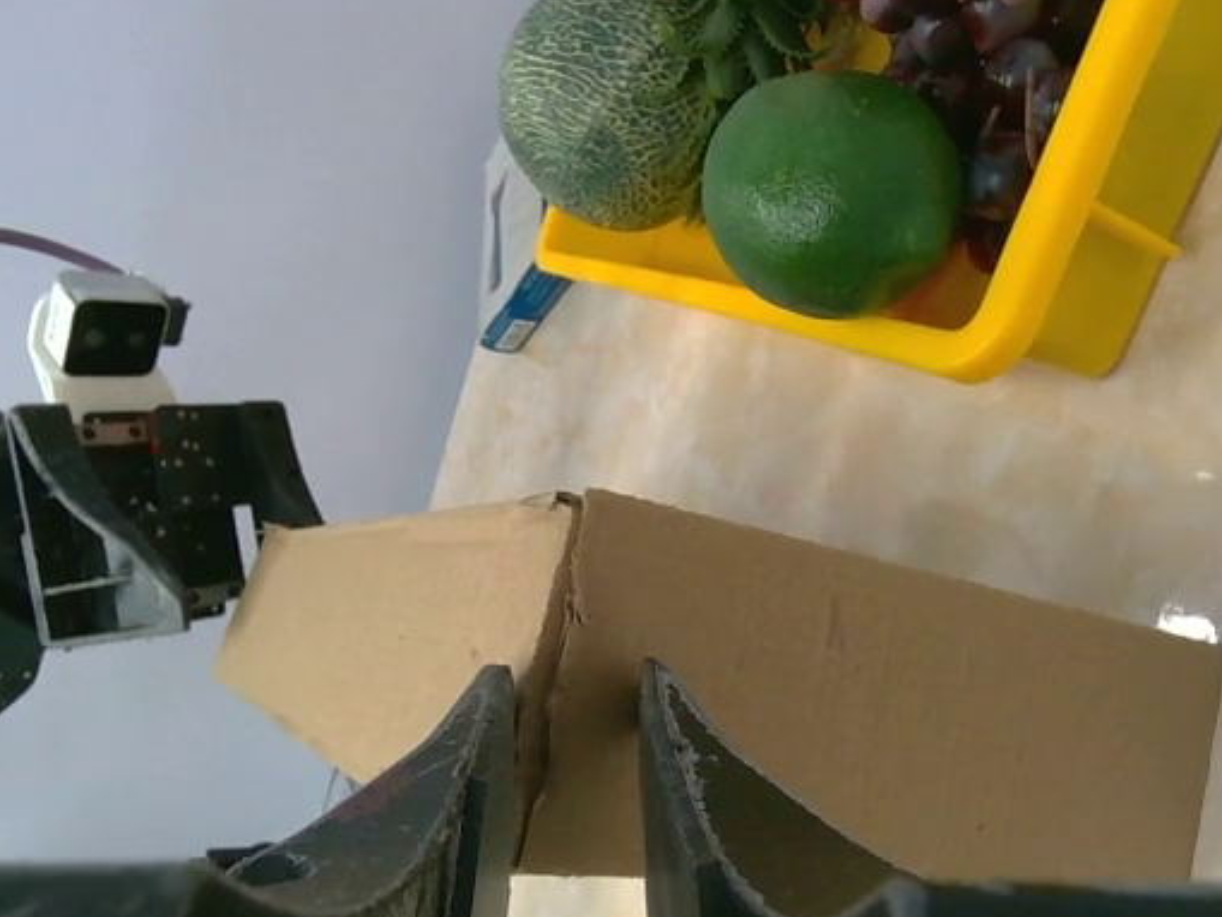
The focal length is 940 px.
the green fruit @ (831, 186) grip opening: 7 centimeters
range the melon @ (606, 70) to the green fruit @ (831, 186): 22 centimeters
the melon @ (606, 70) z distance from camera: 41 centimeters
